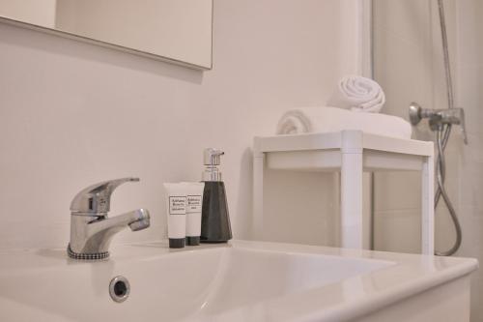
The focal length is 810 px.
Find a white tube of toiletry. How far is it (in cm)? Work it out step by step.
Pixel: (176, 214)
Opposite edges: (175, 184), (177, 248)
Size in the image = √((177 - 175)² + (248 - 184)²) = 64 px
Real size ≈ 11.8 cm
Distance from the camera = focal length · real size / size in the image = 810 · 11.8 / 64 = 149.3 cm
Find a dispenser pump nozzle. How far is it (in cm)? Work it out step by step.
Pixel: (212, 164)
Opposite edges: (211, 180), (213, 148)
Size in the image = √((213 - 211)² + (180 - 148)²) = 32 px
Real size ≈ 6.3 cm
Distance from the camera = focal length · real size / size in the image = 810 · 6.3 / 32 = 159.5 cm
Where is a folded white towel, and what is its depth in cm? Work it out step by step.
Pixel: (341, 122)
Opposite edges: (280, 119), (411, 127)
Size in the image = √((411 - 280)² + (127 - 119)²) = 131 px
Real size ≈ 29.5 cm
Distance from the camera = focal length · real size / size in the image = 810 · 29.5 / 131 = 182.4 cm
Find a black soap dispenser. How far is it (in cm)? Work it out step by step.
Pixel: (213, 201)
Opposite edges: (212, 148), (216, 242)
Size in the image = √((216 - 212)² + (242 - 148)²) = 94 px
Real size ≈ 18.4 cm
Distance from the camera = focal length · real size / size in the image = 810 · 18.4 / 94 = 158.6 cm
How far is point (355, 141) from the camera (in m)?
1.682
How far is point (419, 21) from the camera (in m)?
2.512
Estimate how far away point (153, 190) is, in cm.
159.4
